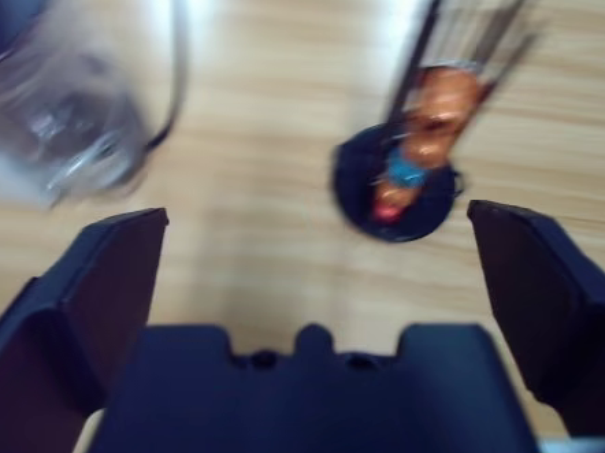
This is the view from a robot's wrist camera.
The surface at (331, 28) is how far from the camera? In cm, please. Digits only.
40.8
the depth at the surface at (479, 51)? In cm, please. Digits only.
39.9
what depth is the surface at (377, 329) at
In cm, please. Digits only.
32.1
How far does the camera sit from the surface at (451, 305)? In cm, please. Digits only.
32.6
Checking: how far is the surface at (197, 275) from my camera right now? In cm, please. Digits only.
33.5
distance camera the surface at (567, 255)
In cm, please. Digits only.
8.1
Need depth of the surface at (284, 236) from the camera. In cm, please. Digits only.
34.5
